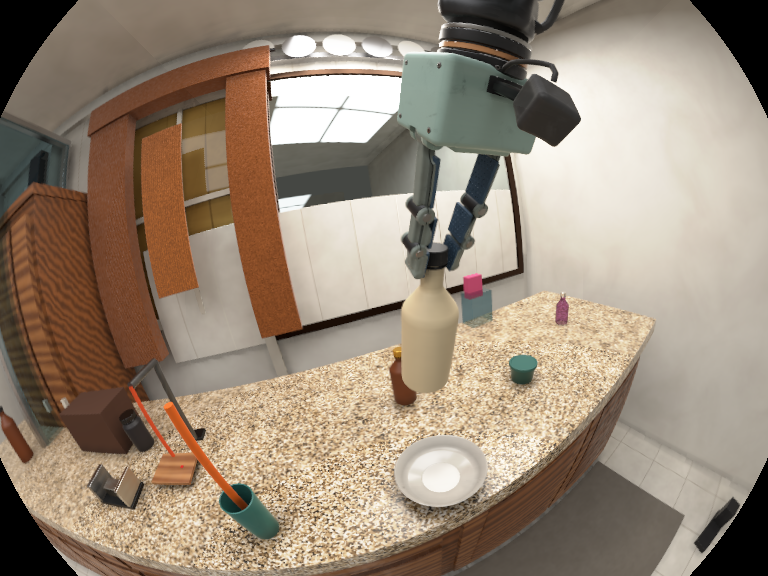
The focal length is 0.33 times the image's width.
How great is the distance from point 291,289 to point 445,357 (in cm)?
90.9

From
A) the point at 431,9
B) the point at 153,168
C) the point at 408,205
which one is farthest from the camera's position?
the point at 431,9

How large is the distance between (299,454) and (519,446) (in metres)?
0.517

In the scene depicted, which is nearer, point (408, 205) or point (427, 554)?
point (408, 205)

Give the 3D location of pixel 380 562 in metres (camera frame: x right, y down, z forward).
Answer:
(-0.008, 0.633, 0.334)

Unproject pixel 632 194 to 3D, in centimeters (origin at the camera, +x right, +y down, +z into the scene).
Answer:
(134.8, -50.7, 82.8)

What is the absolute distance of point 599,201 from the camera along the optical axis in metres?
1.052

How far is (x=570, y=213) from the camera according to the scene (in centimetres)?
128.1

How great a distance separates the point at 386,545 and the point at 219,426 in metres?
0.622

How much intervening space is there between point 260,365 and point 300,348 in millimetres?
252

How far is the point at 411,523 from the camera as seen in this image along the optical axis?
0.309 m

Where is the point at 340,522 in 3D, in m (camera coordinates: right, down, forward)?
(-0.081, 0.435, 0.322)

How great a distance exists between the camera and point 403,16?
0.868 m

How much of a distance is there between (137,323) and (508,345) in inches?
65.70

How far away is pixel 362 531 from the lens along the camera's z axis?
0.987 ft

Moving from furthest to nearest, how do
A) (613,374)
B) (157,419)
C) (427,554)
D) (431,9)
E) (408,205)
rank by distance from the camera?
1. (431,9)
2. (157,419)
3. (613,374)
4. (427,554)
5. (408,205)

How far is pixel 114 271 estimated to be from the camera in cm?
72.1

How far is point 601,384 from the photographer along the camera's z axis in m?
0.500

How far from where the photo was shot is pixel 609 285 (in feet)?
3.648

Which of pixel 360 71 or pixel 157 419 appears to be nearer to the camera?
pixel 157 419

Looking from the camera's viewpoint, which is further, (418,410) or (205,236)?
(205,236)

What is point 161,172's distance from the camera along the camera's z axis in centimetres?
72.9

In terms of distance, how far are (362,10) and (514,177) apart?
1.521 metres
